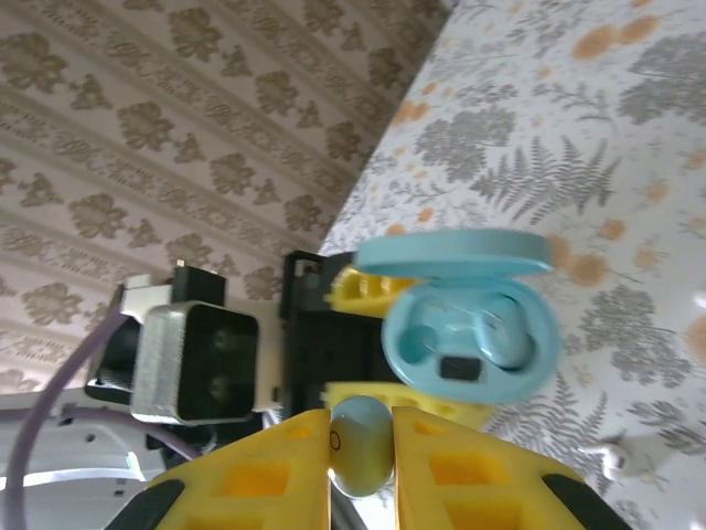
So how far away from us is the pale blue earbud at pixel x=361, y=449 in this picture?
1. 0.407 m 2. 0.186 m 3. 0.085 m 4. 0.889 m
3
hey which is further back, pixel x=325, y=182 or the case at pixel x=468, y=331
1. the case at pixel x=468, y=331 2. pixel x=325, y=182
2
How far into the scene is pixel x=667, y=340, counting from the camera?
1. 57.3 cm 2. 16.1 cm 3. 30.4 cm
3
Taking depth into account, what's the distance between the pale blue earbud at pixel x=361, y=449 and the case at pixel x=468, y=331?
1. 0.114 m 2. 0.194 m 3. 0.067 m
3
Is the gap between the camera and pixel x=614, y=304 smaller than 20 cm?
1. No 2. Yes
1
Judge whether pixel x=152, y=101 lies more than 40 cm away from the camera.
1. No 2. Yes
2
